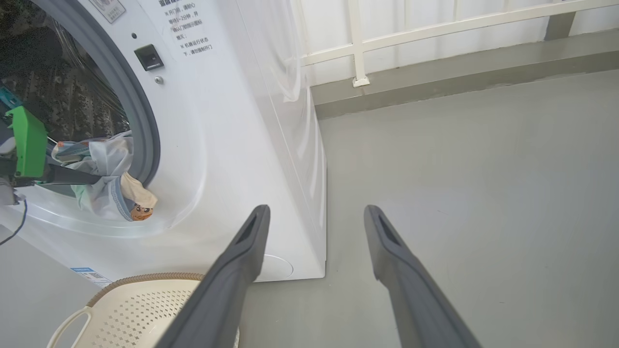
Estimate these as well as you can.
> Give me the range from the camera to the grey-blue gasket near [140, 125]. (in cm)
27.3cm
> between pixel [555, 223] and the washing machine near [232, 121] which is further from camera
Pixel [555, 223]
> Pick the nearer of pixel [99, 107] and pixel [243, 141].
Pixel [243, 141]
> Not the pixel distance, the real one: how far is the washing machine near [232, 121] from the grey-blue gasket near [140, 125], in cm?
12.2cm
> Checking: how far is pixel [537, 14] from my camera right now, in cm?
79.3cm
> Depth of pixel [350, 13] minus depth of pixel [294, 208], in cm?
49.6cm
